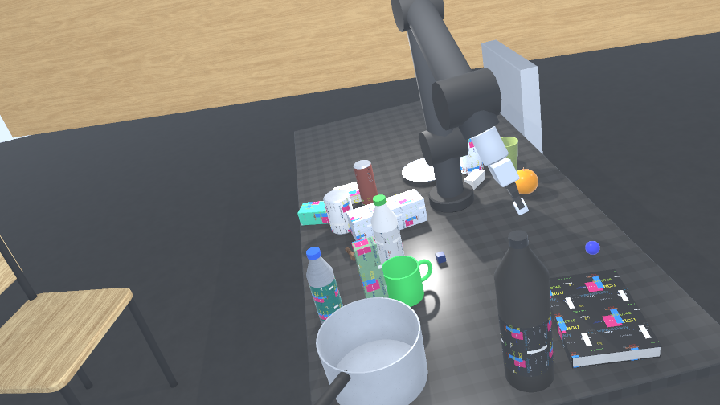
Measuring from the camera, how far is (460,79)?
1.069m

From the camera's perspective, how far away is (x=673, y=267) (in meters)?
2.141

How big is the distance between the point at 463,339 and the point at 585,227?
0.471 meters

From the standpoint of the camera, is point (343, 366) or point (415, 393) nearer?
point (415, 393)

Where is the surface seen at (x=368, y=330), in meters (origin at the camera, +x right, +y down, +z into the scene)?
(0.018, 0.269, 1.181)

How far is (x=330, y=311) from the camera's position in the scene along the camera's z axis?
1.247m

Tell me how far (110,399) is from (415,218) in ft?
4.746

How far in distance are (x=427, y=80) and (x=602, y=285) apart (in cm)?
64.5

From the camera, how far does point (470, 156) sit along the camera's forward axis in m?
1.695

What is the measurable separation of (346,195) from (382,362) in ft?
1.790

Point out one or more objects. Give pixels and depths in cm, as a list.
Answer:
- box [312,214]: 165.3 cm
- can [338,210]: 155.0 cm
- bottle [322,284]: 121.1 cm
- pot [370,348]: 117.9 cm

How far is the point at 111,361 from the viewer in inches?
92.51

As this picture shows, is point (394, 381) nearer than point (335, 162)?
Yes

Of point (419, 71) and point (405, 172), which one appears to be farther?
point (405, 172)

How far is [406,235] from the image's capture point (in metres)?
1.521

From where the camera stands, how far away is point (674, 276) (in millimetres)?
2100

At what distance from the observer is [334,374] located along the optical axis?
101.0 cm

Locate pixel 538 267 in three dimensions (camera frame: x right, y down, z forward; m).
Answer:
(0.286, 0.103, 0.901)
